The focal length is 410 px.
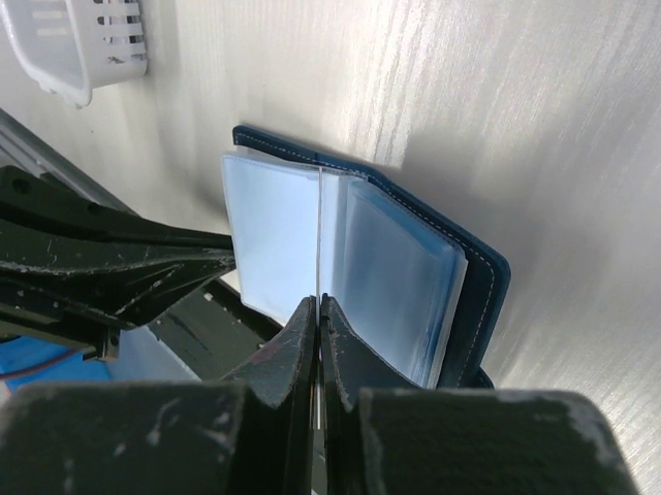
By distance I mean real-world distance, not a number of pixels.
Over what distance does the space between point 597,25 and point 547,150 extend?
3.3 centimetres

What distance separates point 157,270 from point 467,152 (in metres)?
0.171

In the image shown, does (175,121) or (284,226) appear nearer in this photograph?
(284,226)

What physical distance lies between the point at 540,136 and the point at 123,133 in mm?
283

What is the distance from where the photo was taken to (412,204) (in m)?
0.155

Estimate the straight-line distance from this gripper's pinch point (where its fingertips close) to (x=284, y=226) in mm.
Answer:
50

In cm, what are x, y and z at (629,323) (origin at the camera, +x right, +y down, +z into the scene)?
(9.3, 2.3, 12.4)

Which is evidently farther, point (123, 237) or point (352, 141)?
point (123, 237)

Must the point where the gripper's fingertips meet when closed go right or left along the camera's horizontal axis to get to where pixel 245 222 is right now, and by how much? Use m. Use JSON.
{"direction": "left", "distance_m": 0.037}

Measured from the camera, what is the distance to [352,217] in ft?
0.546

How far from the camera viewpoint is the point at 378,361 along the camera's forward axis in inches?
3.45

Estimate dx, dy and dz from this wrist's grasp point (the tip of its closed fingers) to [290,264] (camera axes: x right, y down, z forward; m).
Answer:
(-0.015, -0.014, 0.047)

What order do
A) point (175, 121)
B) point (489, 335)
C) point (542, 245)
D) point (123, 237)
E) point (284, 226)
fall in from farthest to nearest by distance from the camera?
point (175, 121) → point (123, 237) → point (284, 226) → point (489, 335) → point (542, 245)

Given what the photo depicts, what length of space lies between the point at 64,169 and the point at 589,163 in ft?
1.509

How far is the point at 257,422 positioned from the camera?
0.114ft

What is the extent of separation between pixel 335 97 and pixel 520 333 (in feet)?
0.382

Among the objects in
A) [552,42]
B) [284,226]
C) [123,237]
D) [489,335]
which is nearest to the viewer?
[552,42]

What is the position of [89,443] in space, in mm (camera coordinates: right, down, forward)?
(-18, 15, 30)

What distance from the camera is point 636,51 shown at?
9.9 centimetres

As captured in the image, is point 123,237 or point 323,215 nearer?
point 323,215

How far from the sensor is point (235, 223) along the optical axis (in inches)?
7.88

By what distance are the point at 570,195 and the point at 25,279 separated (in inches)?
8.72

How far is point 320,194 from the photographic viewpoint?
0.545 ft

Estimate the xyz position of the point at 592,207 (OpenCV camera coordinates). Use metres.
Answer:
(0.078, -0.013, 0.119)

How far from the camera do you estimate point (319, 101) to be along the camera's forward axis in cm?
16.9

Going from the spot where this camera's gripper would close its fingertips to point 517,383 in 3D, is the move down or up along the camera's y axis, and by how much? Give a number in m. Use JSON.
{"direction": "down", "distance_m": 0.033}

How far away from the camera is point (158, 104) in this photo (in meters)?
0.251
